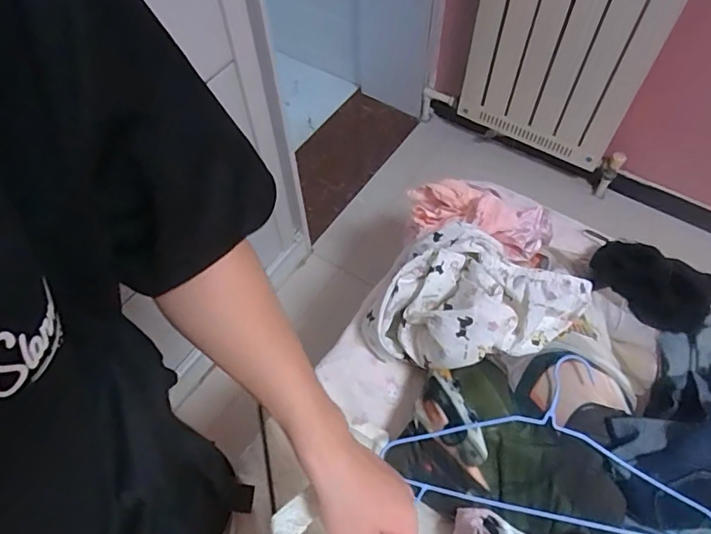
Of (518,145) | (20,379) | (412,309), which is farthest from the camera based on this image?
(518,145)

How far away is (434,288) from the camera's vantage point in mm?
774

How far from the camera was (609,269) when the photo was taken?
0.856m

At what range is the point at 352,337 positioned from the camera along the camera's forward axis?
900 mm

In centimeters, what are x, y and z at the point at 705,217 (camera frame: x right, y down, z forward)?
(117.1, -16.5, 160.8)

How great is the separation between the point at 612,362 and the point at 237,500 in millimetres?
547

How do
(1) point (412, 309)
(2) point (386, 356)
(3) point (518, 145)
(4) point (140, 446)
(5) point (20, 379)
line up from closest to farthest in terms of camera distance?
(5) point (20, 379) < (4) point (140, 446) < (1) point (412, 309) < (2) point (386, 356) < (3) point (518, 145)

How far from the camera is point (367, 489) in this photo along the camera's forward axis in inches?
15.45

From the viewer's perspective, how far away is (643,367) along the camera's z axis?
0.726m

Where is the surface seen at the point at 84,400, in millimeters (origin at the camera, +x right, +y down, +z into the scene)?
(-174, 86, 337)

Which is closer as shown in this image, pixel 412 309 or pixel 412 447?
pixel 412 447

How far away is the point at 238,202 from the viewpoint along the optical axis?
13.40 inches

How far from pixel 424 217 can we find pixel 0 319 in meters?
0.730

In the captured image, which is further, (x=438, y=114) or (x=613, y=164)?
(x=438, y=114)

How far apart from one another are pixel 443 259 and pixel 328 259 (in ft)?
2.861

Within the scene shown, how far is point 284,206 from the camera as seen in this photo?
1.366 m

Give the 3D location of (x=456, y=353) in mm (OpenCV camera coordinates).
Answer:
(146, 123, 713)

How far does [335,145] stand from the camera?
1.883 m

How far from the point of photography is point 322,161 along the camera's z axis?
1.824 metres

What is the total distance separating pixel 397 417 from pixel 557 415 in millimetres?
270

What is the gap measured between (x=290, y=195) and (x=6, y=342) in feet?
3.801

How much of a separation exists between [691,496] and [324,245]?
1206 mm

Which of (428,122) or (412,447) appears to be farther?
(428,122)
